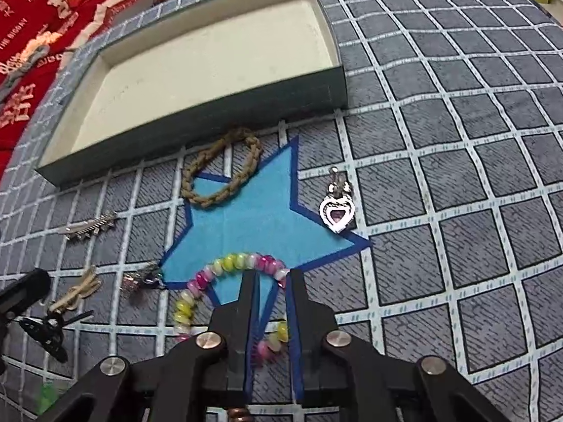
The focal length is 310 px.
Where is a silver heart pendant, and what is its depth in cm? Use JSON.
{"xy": [335, 211], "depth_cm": 16.6}
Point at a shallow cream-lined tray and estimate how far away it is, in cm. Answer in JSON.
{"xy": [251, 55], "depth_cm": 26.5}
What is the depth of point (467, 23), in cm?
21.5
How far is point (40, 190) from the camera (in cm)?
28.3
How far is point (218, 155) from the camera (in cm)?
21.5
